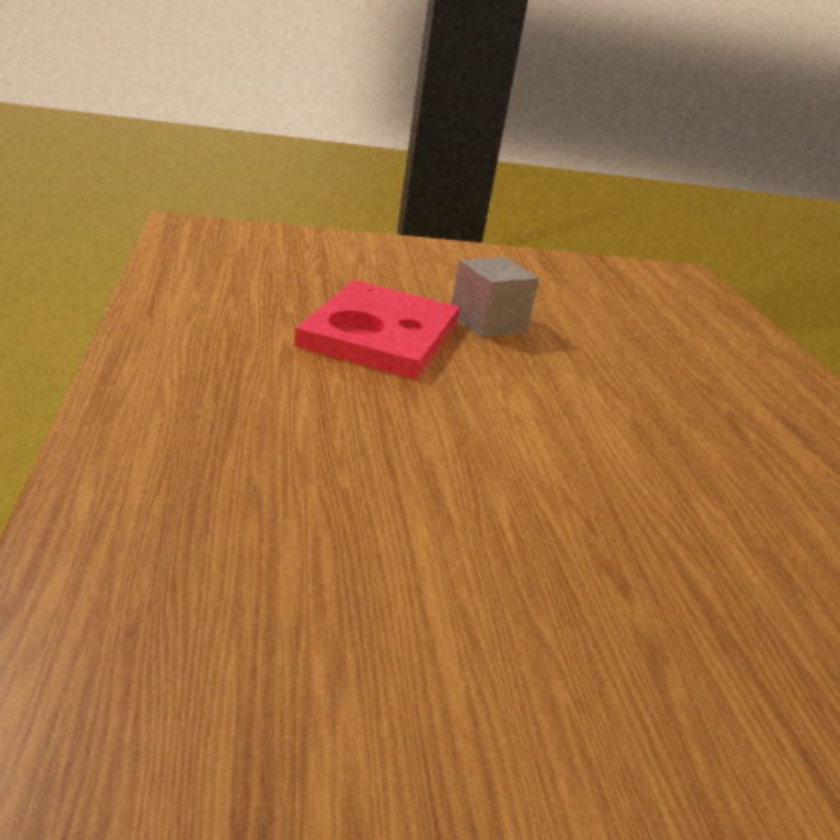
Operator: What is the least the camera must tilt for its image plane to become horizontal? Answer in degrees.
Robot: 60°
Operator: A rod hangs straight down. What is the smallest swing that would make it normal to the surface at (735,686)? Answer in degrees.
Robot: 0°
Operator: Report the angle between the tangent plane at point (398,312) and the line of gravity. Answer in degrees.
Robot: 88°
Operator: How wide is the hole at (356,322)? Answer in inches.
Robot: 1.8 in
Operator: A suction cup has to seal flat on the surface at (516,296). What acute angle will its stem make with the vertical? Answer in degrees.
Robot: 90°
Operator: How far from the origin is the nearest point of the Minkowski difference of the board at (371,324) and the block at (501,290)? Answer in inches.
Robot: 0.2 in
